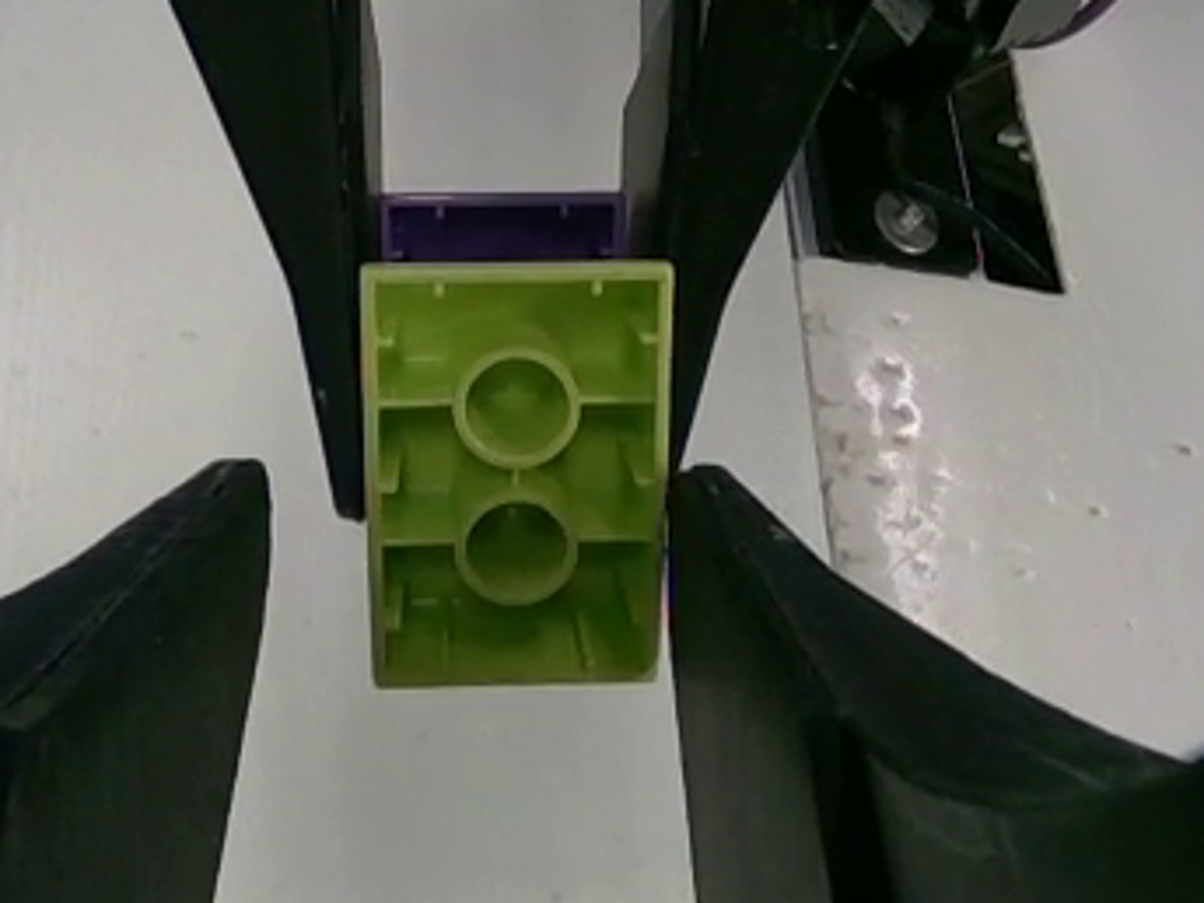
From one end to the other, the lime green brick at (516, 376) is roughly two inches.
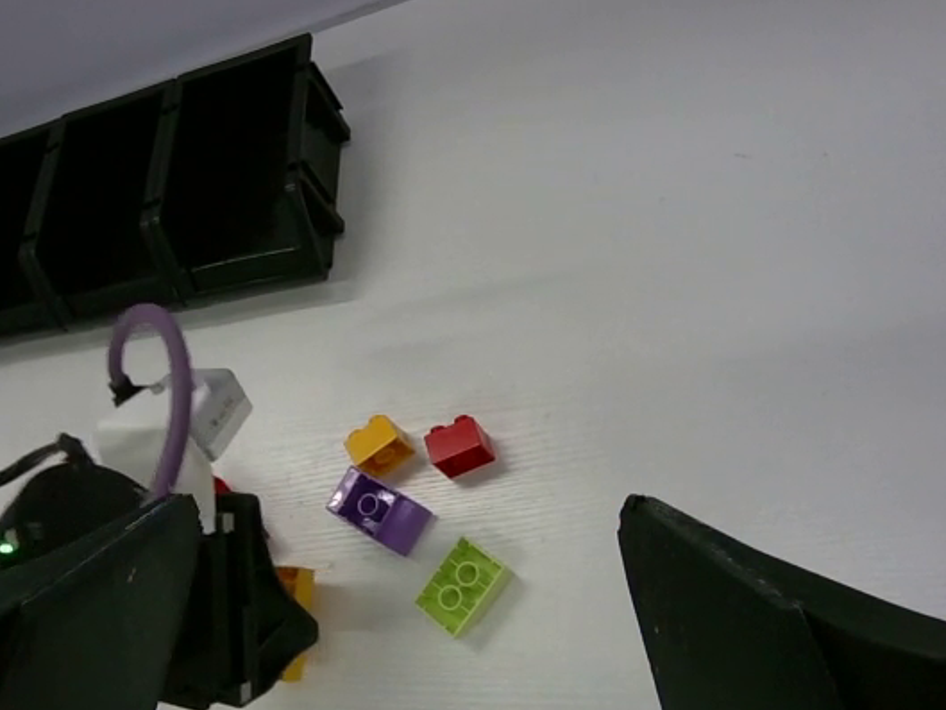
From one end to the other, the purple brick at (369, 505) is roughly two inches.
